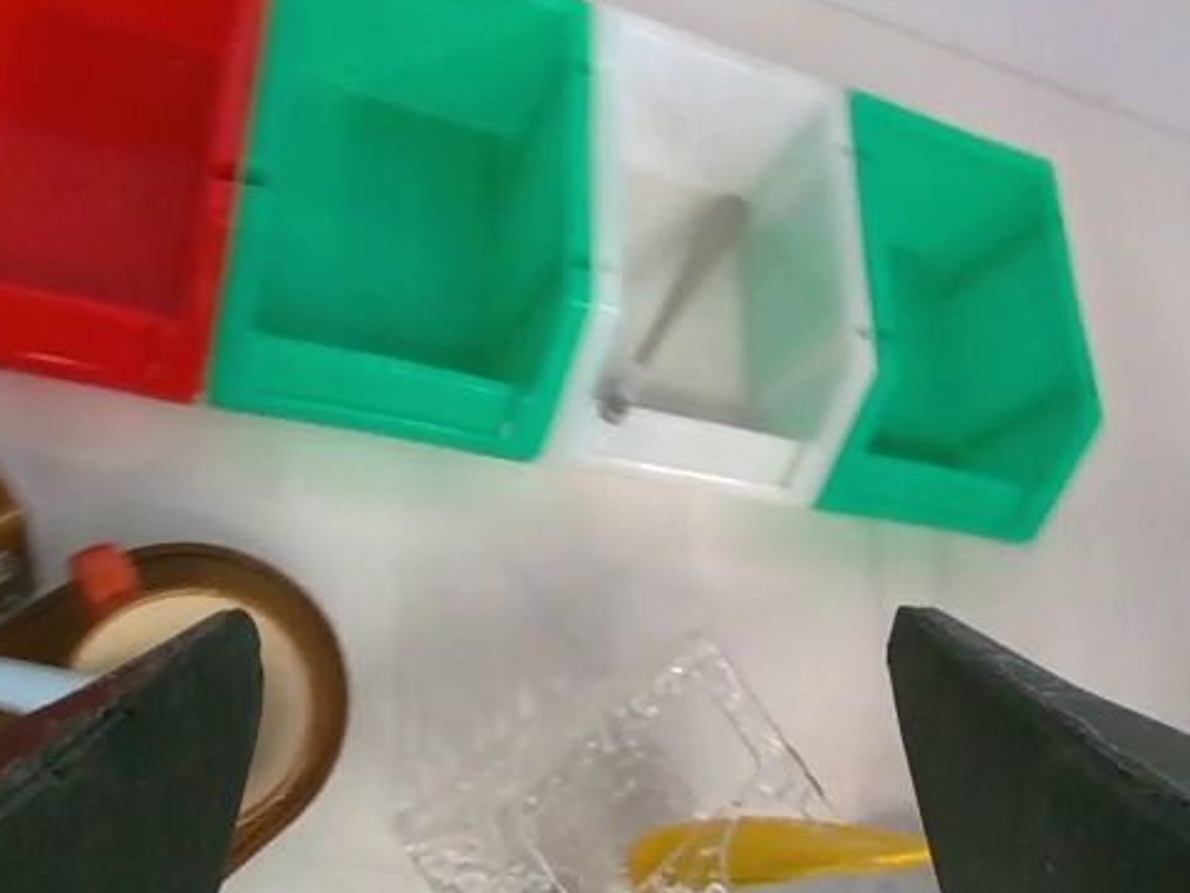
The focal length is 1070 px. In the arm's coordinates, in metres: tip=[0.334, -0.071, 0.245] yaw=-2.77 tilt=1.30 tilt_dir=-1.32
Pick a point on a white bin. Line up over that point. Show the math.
White bin: pixel (725, 132)
Where the gripper would land: (307, 813)
Error right in the picture ~ 0.150 m
Error up in the picture ~ 0.297 m
Picture right, in the arm's axes = (cos(yaw), sin(yaw)) = (cos(-2.77), sin(-2.77)) = (-0.932, -0.363)
Picture up, in the arm's axes = (-sin(yaw), cos(yaw)) = (0.363, -0.932)
Move = error right * picture right + error up * picture up = 0.150 * (-0.932, -0.363) + 0.297 * (0.363, -0.932) = (-0.032, -0.331) m
Target = tip + move = (0.334, -0.071) + (-0.032, -0.331) = (0.302, -0.402) m
Length of the move = sqrt((-0.032)**2 + (-0.331)**2) = 0.333 m
Lined up to begin with (within 0.02 m)? 0.333 >= 0.02, so no
